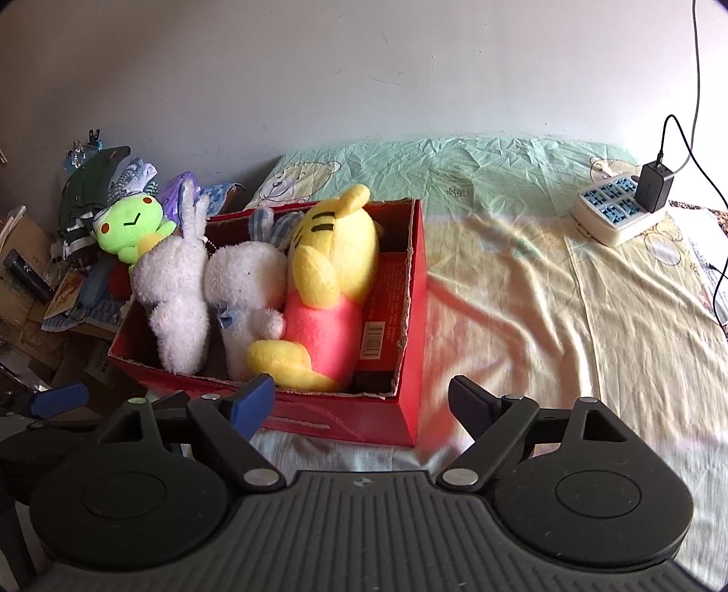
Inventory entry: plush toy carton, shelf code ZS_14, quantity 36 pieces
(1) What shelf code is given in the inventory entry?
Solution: ZS_14
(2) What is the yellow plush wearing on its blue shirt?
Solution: Its shirt is pinkish red, not blue.
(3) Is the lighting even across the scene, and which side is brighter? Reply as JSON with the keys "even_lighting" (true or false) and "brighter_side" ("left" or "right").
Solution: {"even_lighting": false, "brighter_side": "right"}
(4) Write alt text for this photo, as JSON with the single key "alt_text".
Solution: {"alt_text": "A dark gripper in front of an open red box of plush toys on a cloth-covered surface, with a white power strip to the right."}
(5) How far is pixel (581, 388) from where the picture was taken? No need to be exact. Say it as you would aloud.
Solution: twenty-eight centimetres
(6) From this vantage point, how far off is the yellow tiger plush at (332, 273)? No need to be exact. Say it as you would aloud.
Solution: twenty-four centimetres
